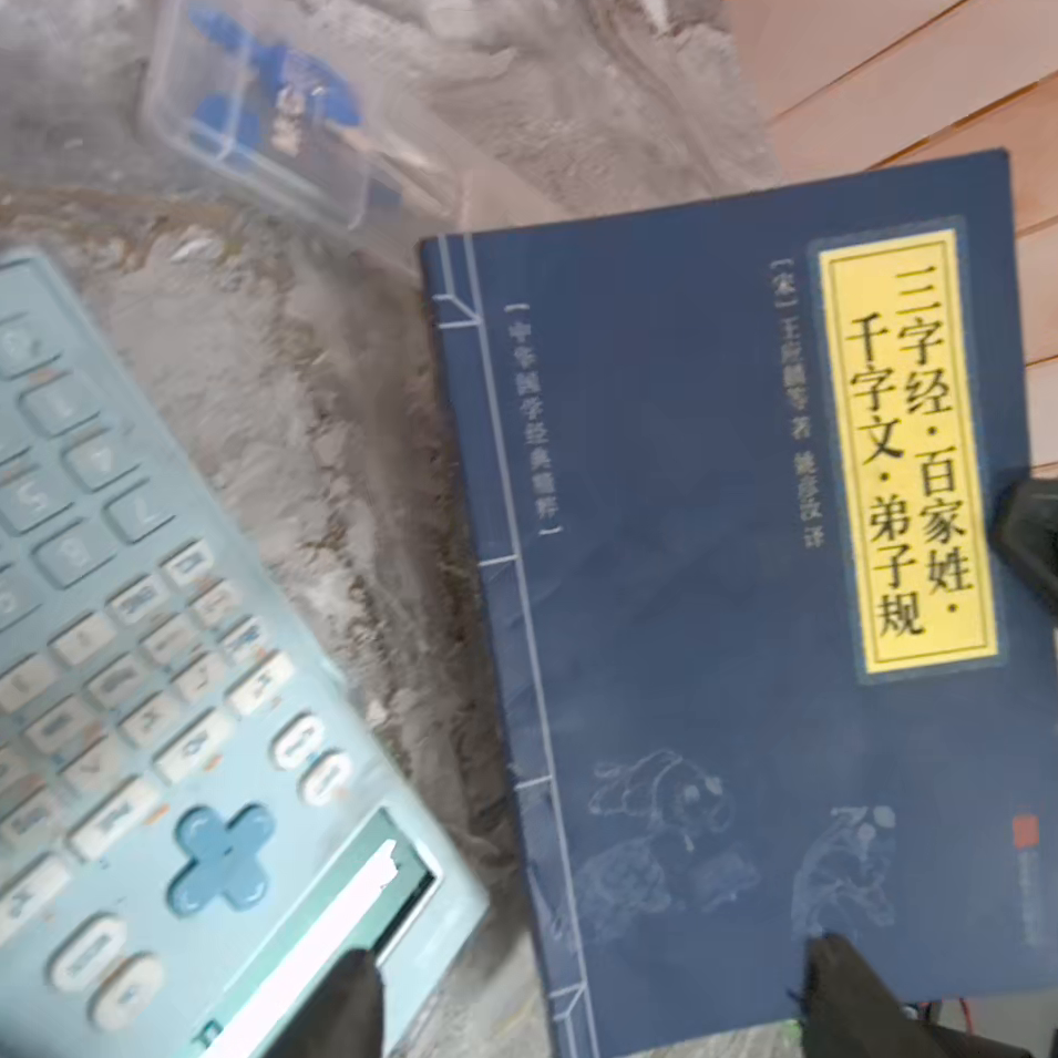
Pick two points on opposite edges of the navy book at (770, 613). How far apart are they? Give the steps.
True size ≈ 12.3 cm
Edges: (494, 656), (1011, 576)
Size in the image = √((1011 - 494)² + (656 - 576)²) = 523 px
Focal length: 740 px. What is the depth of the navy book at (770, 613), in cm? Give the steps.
Distance from the camera = focal length × true size / size in the image = 740 × 12.3 / 523 = 17.4 cm
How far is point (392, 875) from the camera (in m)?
0.168
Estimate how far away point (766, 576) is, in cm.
17.4
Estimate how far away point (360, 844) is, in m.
0.163
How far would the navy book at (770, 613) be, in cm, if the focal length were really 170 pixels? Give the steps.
Distance from the camera = focal length × true size / size in the image = 170 × 12.3 / 523 = 4.0 cm
